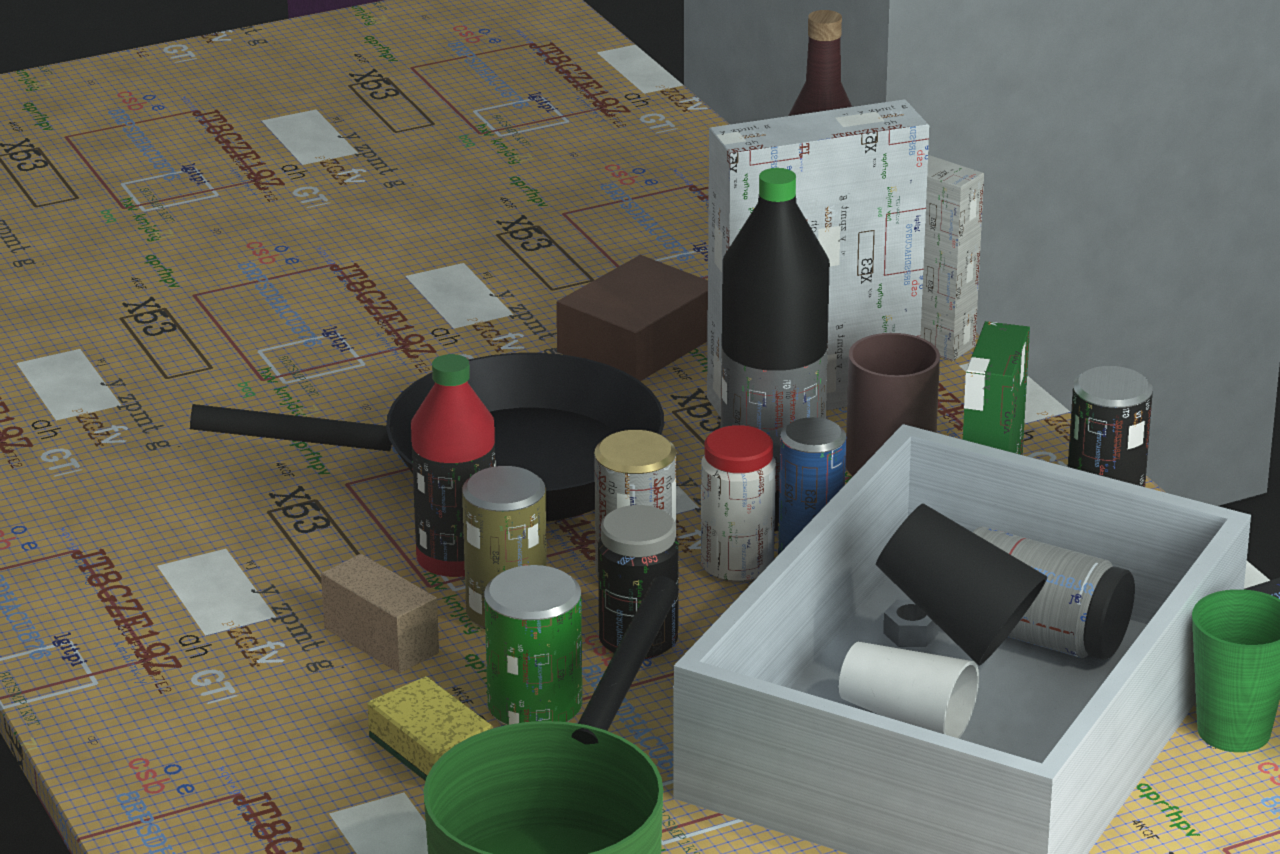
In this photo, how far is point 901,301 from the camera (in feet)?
10.424

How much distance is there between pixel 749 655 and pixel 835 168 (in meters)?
0.537

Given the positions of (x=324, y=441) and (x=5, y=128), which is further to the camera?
(x=5, y=128)

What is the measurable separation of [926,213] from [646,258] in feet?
0.912

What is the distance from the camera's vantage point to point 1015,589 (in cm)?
272.6

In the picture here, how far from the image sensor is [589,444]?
3.152 m

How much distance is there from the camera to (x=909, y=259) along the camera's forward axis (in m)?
3.158

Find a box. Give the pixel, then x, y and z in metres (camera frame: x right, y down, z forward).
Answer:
[635,317], at (-0.004, -0.099, 3.249)

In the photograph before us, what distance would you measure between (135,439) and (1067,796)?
39.12 inches

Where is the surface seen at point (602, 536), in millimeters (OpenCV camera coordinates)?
(-29, 86, 2830)

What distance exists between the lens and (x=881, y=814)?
2614 millimetres

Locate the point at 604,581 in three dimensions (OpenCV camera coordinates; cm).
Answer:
(-2.8, 12.2, 284.1)

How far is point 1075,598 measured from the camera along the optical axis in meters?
2.817

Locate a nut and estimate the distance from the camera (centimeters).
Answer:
(908, 625), 286.7 centimeters

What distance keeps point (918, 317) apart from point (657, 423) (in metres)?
0.262

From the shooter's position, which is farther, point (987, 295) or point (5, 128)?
point (987, 295)

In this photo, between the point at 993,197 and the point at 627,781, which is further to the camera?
the point at 993,197

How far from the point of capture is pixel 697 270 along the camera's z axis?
3.442 metres

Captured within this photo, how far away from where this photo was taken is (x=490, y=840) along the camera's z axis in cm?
265.5
